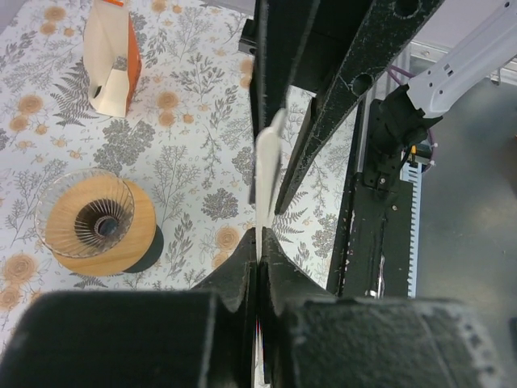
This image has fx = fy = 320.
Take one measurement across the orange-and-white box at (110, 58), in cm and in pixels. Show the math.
Actual span: about 9.2 cm
Opposite edges: (83, 58), (140, 58)
Apparent span = 140 - 83 = 57 px
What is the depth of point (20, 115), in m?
0.55
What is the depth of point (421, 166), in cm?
62.5
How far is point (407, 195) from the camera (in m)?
0.59
